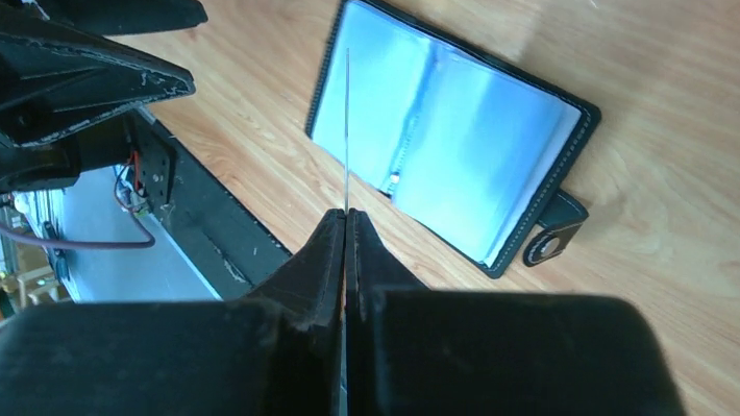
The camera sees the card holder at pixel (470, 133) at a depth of 22 centimeters.
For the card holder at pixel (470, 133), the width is 10 centimeters.
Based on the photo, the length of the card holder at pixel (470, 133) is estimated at 17 centimeters.
